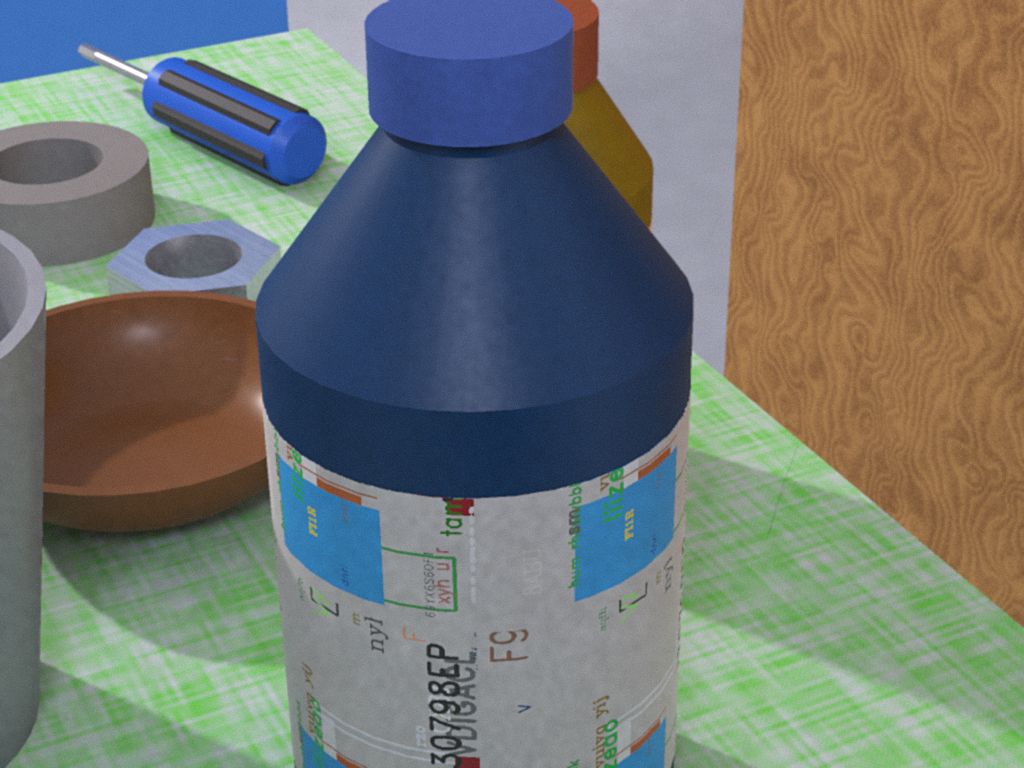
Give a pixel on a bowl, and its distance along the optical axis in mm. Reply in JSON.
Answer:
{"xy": [151, 410], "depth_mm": 463}

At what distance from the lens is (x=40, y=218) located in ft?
1.738

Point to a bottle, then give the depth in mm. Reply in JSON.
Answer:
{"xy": [477, 422], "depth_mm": 274}

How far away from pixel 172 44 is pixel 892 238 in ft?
3.290

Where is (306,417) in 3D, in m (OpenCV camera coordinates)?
(-0.030, 0.005, 0.286)

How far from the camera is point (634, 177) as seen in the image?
0.397 meters

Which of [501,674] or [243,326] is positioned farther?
[243,326]

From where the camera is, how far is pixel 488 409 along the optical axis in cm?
27.3

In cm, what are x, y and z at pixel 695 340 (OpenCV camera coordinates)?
(18.6, -4.4, 197.4)

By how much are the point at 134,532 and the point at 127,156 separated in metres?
0.162

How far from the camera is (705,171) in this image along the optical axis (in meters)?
2.327

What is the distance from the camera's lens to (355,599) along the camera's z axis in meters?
0.296

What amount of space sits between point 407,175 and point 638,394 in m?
0.046

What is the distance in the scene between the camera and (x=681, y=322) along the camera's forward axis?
0.292 meters

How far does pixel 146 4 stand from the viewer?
1592mm

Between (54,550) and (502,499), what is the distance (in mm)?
172

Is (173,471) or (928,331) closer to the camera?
(173,471)

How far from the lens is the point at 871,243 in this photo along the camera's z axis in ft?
2.470

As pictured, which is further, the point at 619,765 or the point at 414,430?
the point at 619,765
